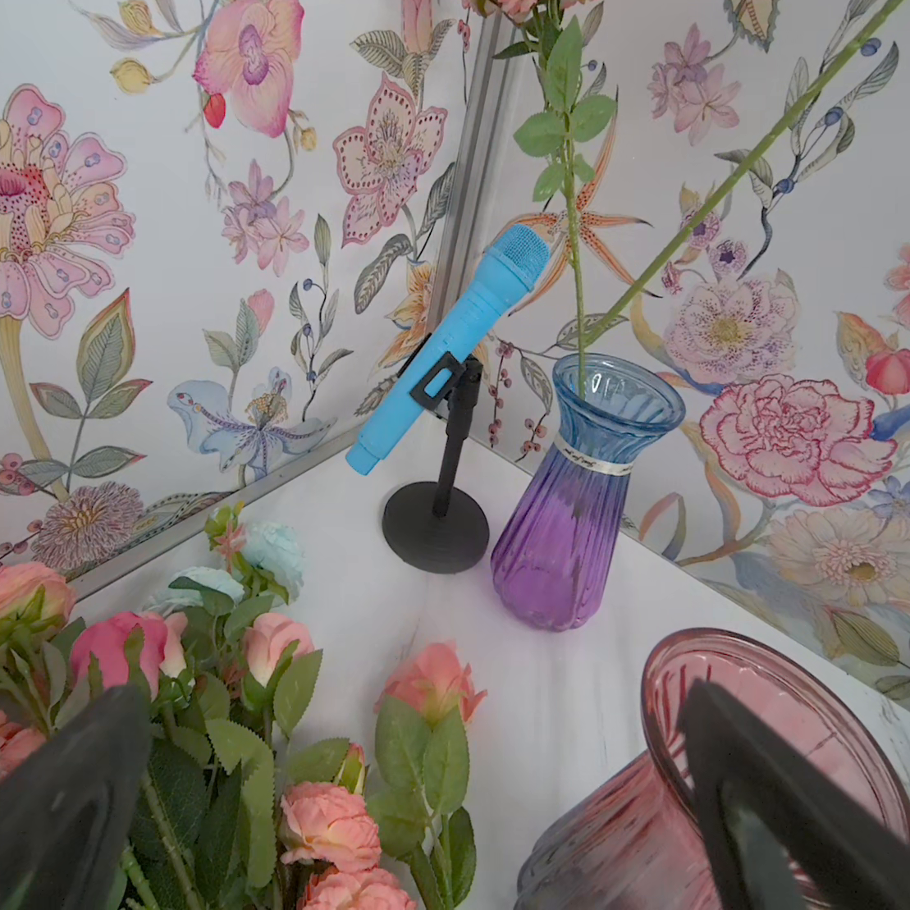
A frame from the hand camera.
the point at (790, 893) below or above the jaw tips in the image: below
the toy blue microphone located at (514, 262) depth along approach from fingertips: 14.2in
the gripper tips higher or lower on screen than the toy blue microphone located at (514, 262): lower
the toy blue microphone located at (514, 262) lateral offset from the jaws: 3.0in right
